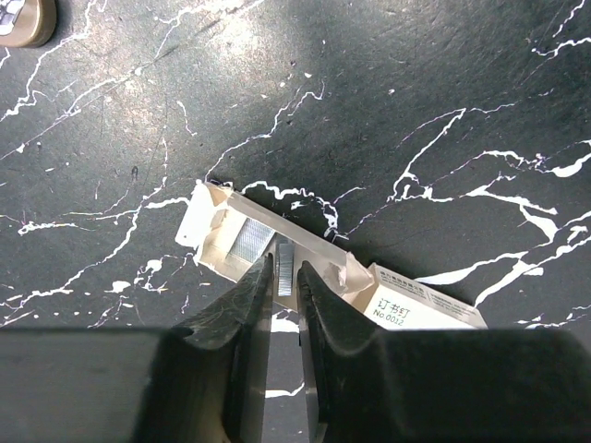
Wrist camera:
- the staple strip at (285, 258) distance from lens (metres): 0.152
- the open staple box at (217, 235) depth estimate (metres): 0.141
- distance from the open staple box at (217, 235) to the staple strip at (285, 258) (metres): 0.030
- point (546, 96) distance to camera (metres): 0.122
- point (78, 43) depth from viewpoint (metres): 0.123
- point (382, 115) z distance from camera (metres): 0.128
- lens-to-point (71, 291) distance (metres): 0.170
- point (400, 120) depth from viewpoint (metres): 0.129
